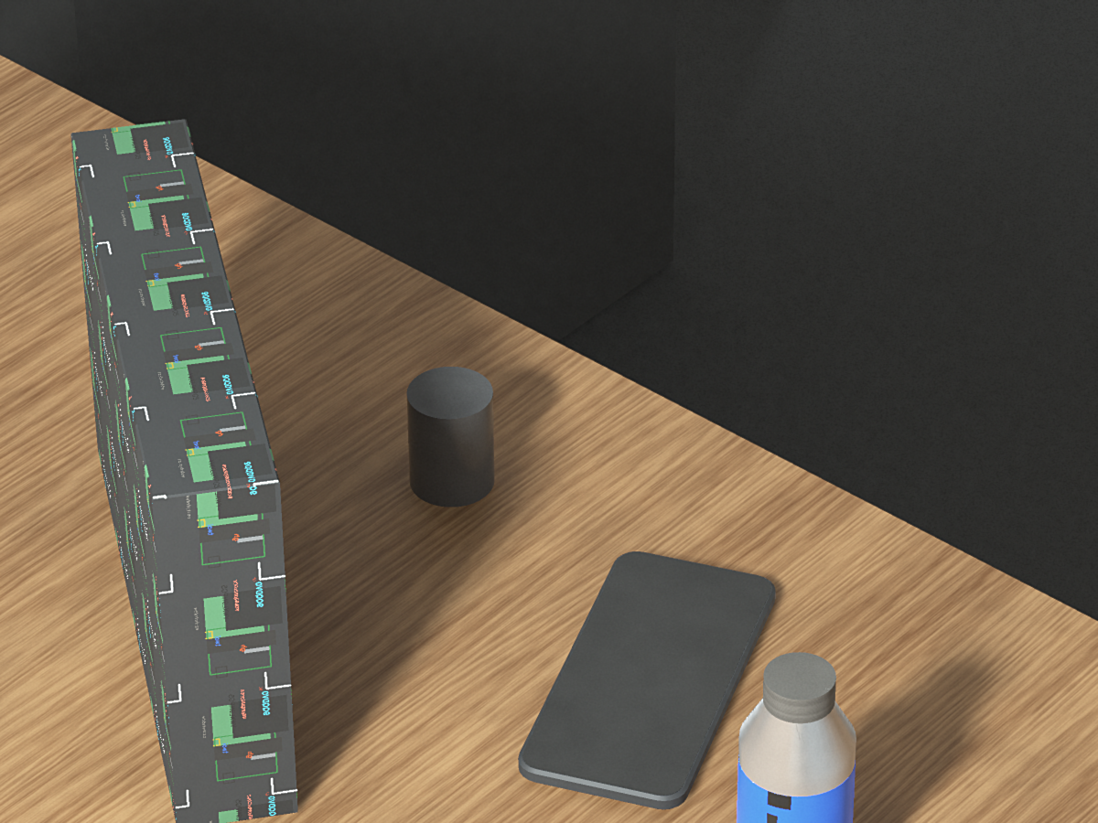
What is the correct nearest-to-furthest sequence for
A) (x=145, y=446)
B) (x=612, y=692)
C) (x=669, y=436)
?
1. (x=145, y=446)
2. (x=612, y=692)
3. (x=669, y=436)

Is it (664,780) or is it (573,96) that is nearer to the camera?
(664,780)

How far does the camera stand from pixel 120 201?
2047mm

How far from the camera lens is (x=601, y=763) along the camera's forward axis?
2.015 metres

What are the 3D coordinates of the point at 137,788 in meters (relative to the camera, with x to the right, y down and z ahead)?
(-0.180, 0.165, 2.016)

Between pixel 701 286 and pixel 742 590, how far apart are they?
178.0cm

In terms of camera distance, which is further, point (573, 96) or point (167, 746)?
point (573, 96)

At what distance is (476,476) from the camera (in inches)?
85.15

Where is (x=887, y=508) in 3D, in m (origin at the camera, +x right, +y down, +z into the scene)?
(0.267, 0.077, 3.641)

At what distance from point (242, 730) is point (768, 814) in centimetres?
22.9

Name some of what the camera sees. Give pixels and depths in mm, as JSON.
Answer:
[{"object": "bottle", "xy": [797, 748], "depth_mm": 1903}, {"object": "box", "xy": [187, 475], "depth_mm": 1893}]

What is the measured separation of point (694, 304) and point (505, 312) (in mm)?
201

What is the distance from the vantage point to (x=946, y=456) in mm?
3692

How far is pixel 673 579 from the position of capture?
211.4cm

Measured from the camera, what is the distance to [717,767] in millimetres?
2024

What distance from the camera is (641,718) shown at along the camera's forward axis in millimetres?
2038

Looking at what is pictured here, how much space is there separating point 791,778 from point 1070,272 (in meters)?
2.029

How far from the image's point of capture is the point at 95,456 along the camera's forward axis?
2201 mm
